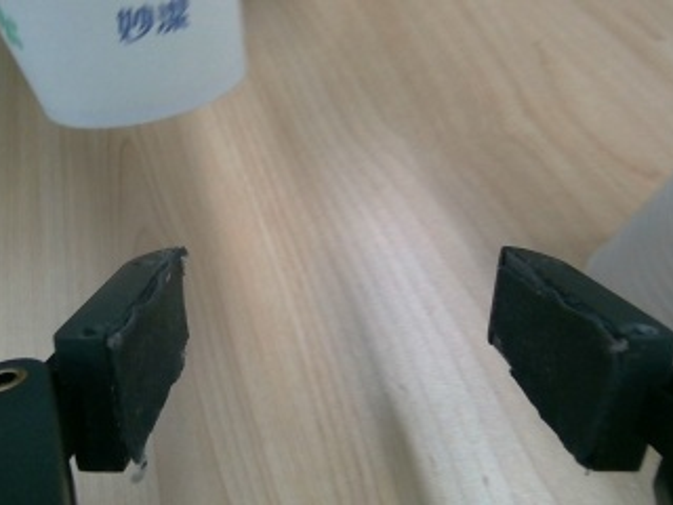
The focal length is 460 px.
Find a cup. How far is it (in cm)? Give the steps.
Position in the image: (127, 62)
Edge pixels: (19, 64), (245, 64)
Size in the image = 245 - 19 = 226 px
True size: about 4.9 cm
Distance from the camera = focal length * true size / size in the image = 460 * 4.9 / 226 = 10.0 cm
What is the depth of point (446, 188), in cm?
20.5
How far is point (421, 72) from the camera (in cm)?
24.2
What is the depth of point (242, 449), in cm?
16.1
